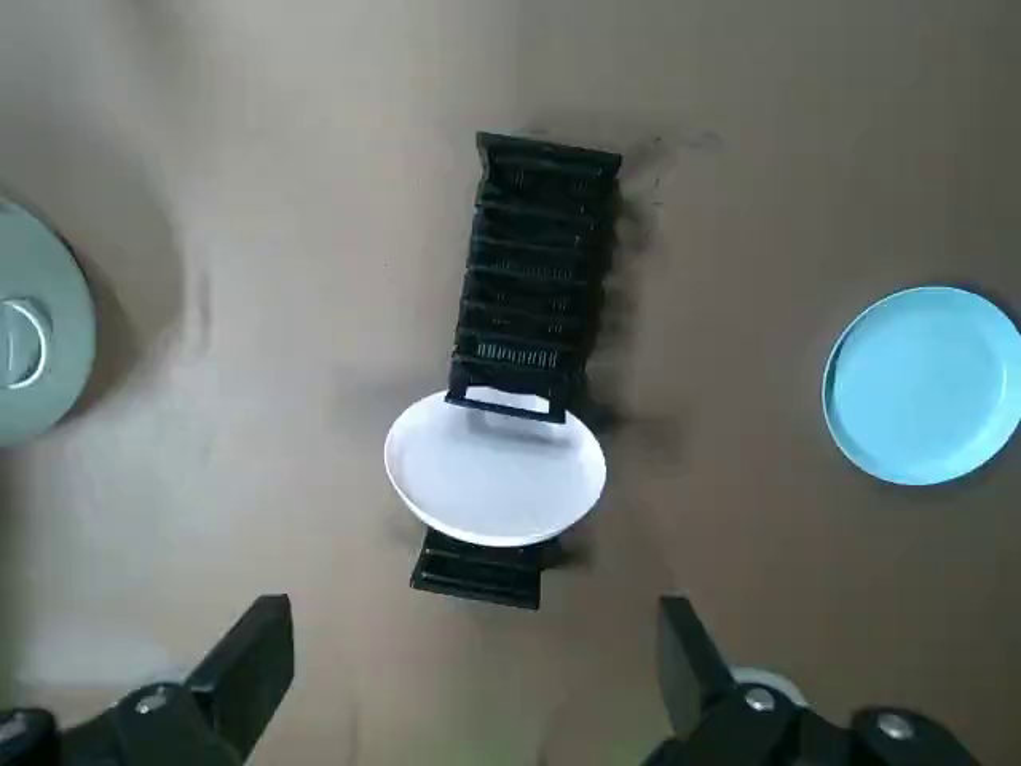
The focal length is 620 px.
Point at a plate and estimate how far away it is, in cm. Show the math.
Location: (922, 371)
Edges: (921, 288), (921, 484)
Span in pixels = 484 - 288 = 196 px
Actual span: about 18.5 cm
Distance from the camera = focal length * actual span / span in pixels = 620 * 18.5 / 196 = 58.5 cm
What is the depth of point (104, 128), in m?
0.57
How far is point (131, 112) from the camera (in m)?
0.57
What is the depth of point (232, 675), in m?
0.11
